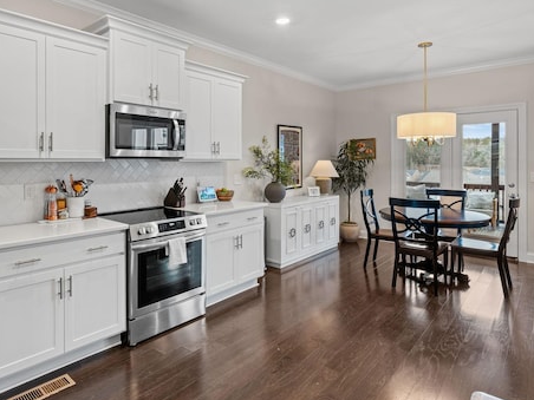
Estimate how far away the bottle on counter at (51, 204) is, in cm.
288.3
